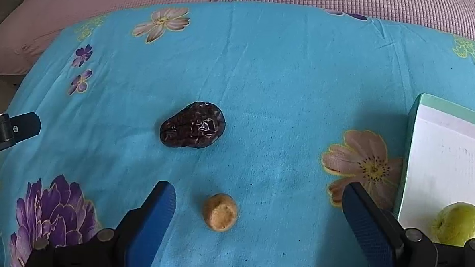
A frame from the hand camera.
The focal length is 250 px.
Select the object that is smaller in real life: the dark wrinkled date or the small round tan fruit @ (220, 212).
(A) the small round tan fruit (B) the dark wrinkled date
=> A
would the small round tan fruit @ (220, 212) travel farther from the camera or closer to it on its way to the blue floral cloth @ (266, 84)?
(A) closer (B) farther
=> B
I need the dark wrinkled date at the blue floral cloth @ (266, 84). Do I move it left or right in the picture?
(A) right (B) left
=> A
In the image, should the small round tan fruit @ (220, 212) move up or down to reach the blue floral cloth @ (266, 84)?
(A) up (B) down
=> A
